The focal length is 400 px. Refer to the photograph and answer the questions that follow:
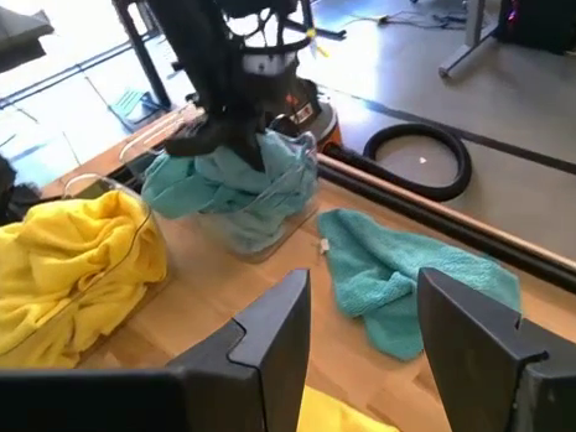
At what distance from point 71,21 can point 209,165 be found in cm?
342.1

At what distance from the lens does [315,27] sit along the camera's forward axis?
10.856ft

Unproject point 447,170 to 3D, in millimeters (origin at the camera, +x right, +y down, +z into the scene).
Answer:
(744, -213, 1799)

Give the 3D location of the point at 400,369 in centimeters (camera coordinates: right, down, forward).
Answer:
(11.4, 15.5, 39.5)

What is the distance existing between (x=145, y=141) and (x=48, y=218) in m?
0.33

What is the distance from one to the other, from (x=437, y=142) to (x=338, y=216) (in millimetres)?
1614

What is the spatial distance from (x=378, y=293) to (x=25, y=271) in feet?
1.27

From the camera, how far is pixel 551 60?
7.569 ft

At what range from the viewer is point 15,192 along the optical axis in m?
0.63

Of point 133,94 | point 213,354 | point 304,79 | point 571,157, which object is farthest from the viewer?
point 133,94

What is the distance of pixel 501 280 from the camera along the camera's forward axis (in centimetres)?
40.9

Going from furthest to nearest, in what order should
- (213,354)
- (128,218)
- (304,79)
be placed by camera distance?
(304,79), (128,218), (213,354)

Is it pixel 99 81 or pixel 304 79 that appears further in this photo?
pixel 99 81

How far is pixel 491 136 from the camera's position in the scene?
193.0 centimetres

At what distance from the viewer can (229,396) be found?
45 mm

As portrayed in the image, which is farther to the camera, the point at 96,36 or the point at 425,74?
the point at 96,36

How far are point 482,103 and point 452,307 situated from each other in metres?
2.41

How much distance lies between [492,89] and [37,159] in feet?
9.10

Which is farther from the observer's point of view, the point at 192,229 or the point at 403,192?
the point at 192,229

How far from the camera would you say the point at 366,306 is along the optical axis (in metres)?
0.42

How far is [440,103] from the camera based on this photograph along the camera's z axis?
87.71 inches

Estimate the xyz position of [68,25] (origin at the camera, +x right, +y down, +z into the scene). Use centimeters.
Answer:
(-165.0, -144.6, 321.4)

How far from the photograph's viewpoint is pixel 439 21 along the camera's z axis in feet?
9.76
